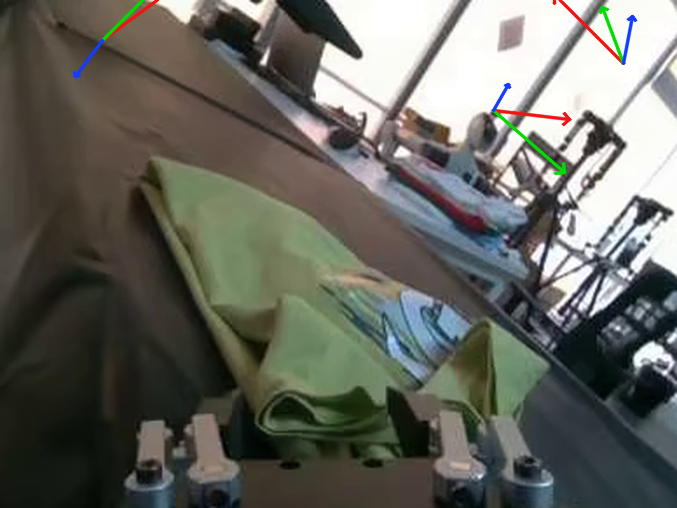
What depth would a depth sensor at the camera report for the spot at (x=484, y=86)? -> 497 centimeters
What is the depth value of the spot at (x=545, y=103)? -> 540 centimeters
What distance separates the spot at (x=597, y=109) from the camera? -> 575 centimeters
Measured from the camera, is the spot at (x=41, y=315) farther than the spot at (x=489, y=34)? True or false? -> false
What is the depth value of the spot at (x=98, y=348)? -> 22 centimeters
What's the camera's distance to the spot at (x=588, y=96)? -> 561 centimeters
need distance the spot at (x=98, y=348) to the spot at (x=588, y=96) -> 610 centimeters
